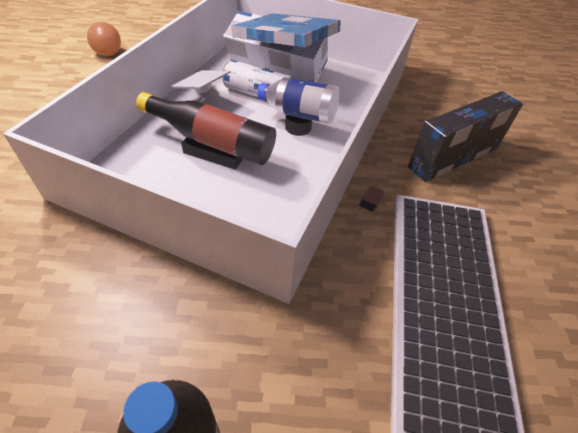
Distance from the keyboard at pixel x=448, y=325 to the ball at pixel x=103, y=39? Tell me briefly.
Straight line: 821 millimeters.
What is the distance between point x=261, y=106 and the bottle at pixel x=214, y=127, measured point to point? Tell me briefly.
About 192 millimeters.
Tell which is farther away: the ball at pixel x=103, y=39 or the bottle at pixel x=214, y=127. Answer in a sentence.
The ball is further.
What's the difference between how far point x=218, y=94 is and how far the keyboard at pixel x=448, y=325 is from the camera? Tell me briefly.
Estimated 305 millimeters.
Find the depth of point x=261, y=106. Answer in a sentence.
The camera is 754 millimeters from point x=261, y=106.
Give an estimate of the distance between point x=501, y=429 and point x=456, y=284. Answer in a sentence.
My estimate is 164 millimeters.
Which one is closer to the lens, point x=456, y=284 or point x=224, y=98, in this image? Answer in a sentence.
Point x=456, y=284 is nearer.
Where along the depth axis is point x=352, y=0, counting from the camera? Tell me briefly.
Close to 1106 millimeters.
